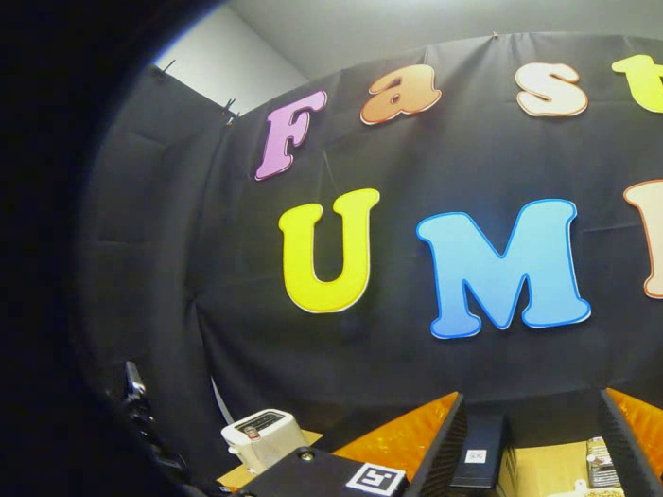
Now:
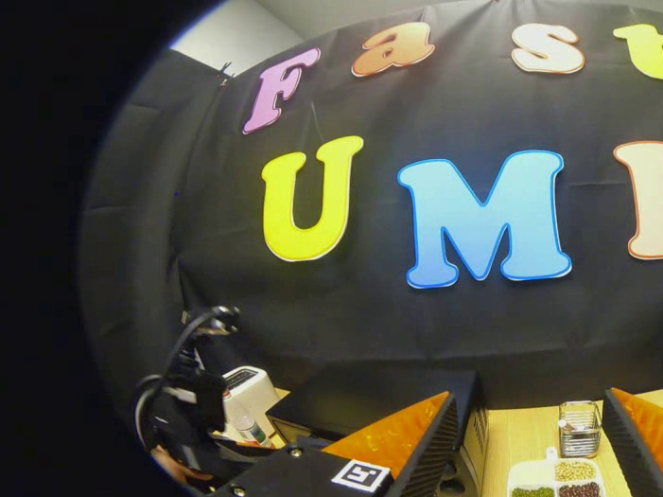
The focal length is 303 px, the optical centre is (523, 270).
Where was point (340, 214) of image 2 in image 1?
[361, 268]
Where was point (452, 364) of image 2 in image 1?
[481, 408]
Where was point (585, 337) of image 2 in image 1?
[608, 376]
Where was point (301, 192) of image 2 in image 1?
[320, 245]
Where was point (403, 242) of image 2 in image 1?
[425, 295]
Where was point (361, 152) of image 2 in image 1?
[378, 206]
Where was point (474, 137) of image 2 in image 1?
[487, 187]
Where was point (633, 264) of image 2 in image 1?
[649, 304]
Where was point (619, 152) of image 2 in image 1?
[629, 195]
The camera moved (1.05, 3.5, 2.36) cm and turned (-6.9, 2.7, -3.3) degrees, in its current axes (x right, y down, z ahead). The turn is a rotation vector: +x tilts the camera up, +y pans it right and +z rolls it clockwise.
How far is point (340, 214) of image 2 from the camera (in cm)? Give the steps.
Match in image 1: (361, 268)
Lens distortion: too large to triangulate
Estimated depth: about 55.4 cm
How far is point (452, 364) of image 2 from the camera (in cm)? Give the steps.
Match in image 1: (481, 408)
Lens distortion: too large to triangulate
Estimated depth: about 61.1 cm
